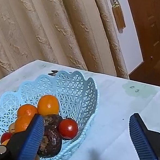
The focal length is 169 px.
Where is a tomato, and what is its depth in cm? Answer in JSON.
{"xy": [68, 127], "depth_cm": 21.2}
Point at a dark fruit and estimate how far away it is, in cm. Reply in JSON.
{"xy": [50, 141], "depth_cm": 19.3}
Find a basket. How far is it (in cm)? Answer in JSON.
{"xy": [65, 87], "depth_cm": 29.0}
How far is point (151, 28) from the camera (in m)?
1.616
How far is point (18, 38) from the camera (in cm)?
81.5
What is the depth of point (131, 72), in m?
1.488
